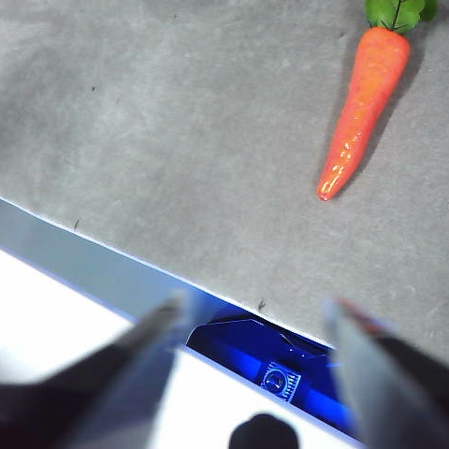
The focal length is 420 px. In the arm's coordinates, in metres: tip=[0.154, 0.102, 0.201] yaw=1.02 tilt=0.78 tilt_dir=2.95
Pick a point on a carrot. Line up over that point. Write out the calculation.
Carrot: pixel (383, 50)
Spot straight below the gripper: (343, 345)
Gap right in the image ≈ 0.050 m
Gap up in the image ≈ 0.211 m
Image right, in the arm's axes = (cos(yaw), sin(yaw)) = (cos(1.02), sin(1.02)) = (0.523, 0.852)
Image up, in the arm's axes = (-sin(yaw), cos(yaw)) = (-0.852, 0.523)
Move = gap right × image right + gap up × image up = 0.050 × (0.523, 0.852) + 0.211 × (-0.852, 0.523) = (-0.154, 0.153) m
Target = tip + move = (0.154, 0.102) + (-0.154, 0.153) = (0.000, 0.255) m
Length of the move = √((-0.154)² + 0.153²) = 0.217 m
Lined up before moving (within 0.02 m)? 0.217 ≥ 0.02, so no
